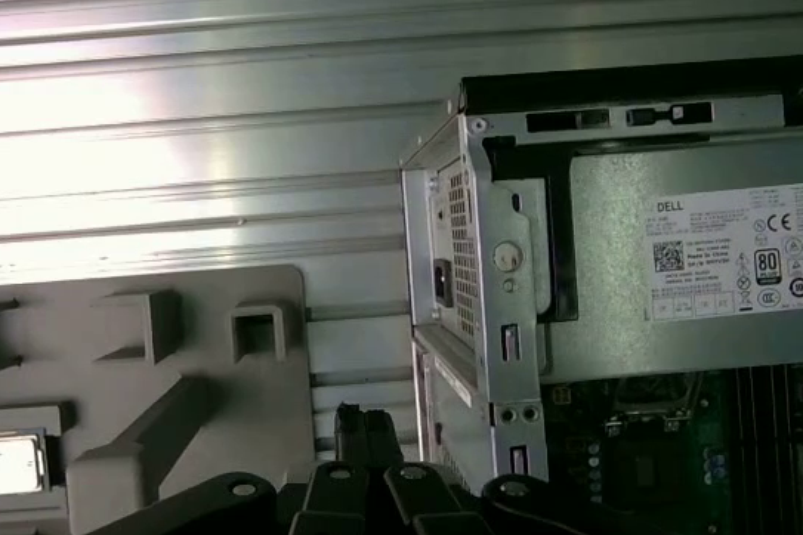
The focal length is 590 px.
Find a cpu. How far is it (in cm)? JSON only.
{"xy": [11, 463], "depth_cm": 33.3}
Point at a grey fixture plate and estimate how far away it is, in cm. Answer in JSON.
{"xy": [187, 392], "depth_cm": 31.5}
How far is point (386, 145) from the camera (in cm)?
35.2
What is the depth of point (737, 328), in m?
0.198
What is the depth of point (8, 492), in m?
0.335
